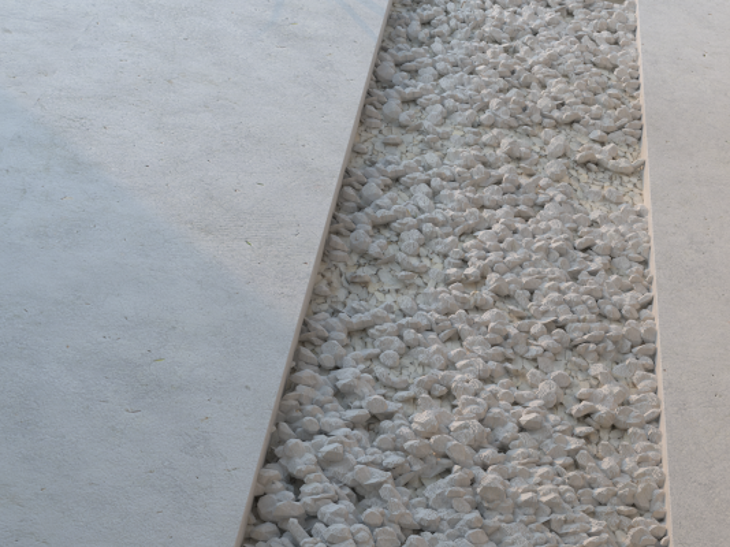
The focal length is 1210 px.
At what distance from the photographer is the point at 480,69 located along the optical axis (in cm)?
385

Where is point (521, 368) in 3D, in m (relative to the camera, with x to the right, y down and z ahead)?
(0.36, 0.22, 2.78)

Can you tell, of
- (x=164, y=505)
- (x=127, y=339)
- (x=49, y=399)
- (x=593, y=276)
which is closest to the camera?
(x=164, y=505)

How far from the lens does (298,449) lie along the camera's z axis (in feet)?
7.78

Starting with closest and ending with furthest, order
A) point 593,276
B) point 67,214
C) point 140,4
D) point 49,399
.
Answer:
point 49,399, point 67,214, point 593,276, point 140,4

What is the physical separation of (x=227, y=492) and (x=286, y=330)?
0.49 m

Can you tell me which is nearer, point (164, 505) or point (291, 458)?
point (164, 505)

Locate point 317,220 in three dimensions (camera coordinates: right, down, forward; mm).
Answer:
(-111, -121, 2927)

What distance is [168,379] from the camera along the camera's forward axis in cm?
242

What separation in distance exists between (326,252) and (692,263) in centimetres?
95

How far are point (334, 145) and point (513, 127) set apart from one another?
27.2 inches

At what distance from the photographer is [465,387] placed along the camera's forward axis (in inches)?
102

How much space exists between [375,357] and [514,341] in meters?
0.34

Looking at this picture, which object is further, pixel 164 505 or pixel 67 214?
pixel 67 214

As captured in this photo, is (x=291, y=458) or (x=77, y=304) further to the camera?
(x=77, y=304)

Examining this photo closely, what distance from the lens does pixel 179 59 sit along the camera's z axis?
3.43 m

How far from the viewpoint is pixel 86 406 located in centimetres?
232

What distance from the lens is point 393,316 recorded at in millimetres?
2825

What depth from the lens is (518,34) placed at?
4.12 m

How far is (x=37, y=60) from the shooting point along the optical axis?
130 inches

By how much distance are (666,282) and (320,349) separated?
3.08ft

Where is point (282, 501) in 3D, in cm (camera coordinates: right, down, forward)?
(-16, 43, 228)

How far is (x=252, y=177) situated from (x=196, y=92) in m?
0.40
